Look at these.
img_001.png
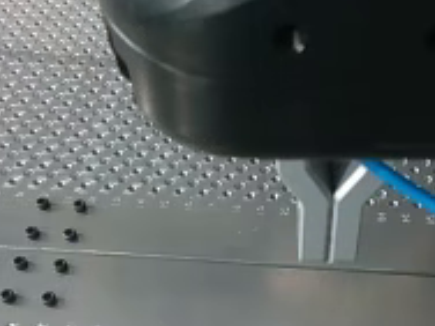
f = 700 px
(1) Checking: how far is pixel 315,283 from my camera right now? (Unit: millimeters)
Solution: 523
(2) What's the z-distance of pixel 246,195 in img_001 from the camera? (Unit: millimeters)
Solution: 589
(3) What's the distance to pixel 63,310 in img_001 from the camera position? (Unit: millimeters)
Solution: 517
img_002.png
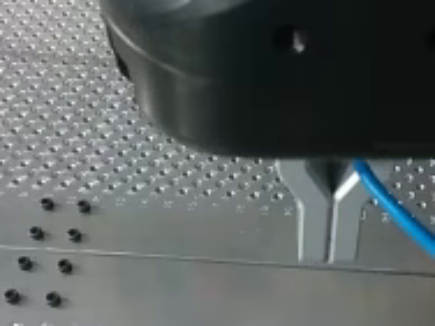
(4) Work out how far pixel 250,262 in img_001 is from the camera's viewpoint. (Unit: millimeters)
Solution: 540
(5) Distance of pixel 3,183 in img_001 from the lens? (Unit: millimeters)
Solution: 609
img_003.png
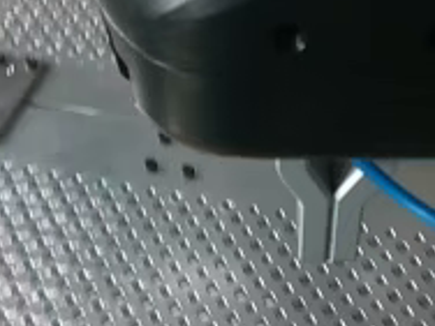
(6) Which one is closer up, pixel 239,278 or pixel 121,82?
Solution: pixel 239,278
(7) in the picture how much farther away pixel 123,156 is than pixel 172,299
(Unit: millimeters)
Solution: 89
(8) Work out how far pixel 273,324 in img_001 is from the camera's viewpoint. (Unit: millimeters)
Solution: 499
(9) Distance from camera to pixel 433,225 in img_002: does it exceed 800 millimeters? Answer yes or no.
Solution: no
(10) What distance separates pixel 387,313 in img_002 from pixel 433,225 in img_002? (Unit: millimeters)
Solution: 96
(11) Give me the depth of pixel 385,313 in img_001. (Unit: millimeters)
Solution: 502
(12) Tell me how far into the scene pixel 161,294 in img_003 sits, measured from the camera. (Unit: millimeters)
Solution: 471
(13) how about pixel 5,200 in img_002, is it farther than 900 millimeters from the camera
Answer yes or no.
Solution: no
